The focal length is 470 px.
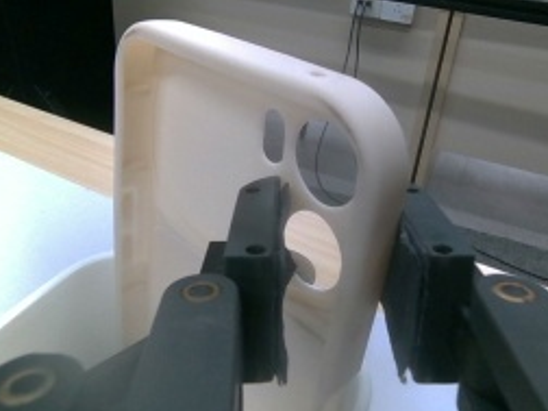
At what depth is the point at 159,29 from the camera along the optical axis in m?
0.106

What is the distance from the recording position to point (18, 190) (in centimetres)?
34.9

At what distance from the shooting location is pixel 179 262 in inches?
5.64

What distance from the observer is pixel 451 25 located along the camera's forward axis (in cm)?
117.7

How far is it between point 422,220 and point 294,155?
2.8 centimetres

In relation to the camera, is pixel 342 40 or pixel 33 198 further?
pixel 342 40

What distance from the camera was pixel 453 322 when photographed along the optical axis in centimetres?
7.5

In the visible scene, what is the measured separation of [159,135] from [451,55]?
1.251 m

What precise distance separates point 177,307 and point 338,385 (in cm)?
4.5

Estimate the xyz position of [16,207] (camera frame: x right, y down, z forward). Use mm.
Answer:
(-178, 1, 331)

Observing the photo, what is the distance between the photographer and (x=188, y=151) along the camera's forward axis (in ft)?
0.399

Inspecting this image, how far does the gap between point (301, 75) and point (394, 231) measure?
0.032 metres

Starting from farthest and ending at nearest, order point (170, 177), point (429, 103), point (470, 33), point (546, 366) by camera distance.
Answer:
1. point (429, 103)
2. point (470, 33)
3. point (170, 177)
4. point (546, 366)

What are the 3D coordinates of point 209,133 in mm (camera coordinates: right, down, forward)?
(-15, -17, 112)

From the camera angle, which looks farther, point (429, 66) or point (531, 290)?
point (429, 66)

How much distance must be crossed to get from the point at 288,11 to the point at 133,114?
52.82 inches

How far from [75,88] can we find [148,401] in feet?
5.015

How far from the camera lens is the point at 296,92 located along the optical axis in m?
0.083

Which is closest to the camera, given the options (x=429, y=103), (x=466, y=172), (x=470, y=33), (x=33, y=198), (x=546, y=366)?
(x=546, y=366)

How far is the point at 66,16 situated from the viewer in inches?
50.52

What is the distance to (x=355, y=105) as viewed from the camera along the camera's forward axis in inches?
3.02

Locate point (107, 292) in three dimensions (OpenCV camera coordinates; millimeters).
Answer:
(-56, 29, 163)

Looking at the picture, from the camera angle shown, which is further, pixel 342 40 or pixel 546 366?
pixel 342 40
